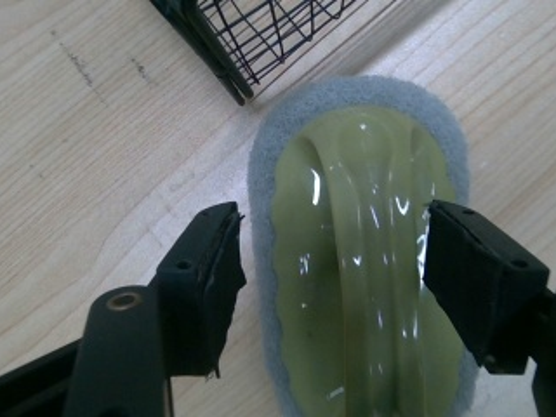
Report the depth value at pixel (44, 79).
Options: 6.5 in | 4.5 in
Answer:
6.5 in
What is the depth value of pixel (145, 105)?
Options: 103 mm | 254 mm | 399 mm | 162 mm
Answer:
162 mm
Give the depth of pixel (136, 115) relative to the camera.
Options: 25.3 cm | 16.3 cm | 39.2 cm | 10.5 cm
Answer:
16.3 cm
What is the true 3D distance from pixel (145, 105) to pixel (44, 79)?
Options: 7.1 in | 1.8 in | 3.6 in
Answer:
1.8 in
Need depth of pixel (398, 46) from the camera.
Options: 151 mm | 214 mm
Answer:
151 mm
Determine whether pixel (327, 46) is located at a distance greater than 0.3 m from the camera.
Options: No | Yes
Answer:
No
